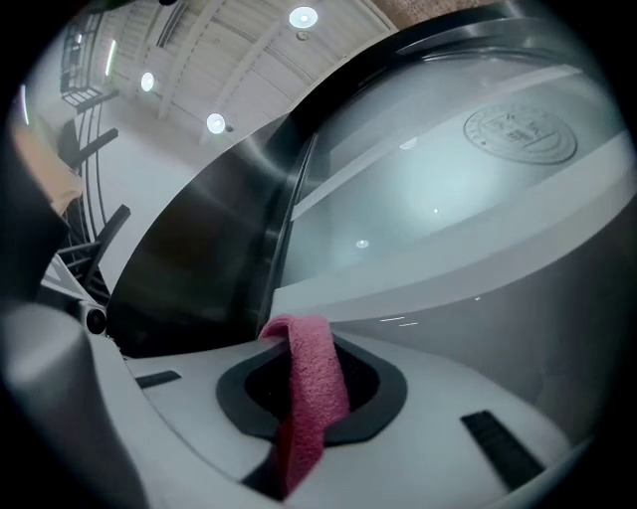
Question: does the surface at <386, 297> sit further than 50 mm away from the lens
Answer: yes

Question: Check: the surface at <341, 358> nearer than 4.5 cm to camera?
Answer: no

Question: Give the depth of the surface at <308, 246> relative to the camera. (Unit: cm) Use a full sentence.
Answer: The surface at <308, 246> is at a depth of 22.1 cm.

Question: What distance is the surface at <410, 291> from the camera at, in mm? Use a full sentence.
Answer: From the viewpoint of this photo, the surface at <410, 291> is 97 mm away.

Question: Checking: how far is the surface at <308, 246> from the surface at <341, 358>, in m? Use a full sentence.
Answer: A straight line from the surface at <308, 246> to the surface at <341, 358> would be 0.165 m long.

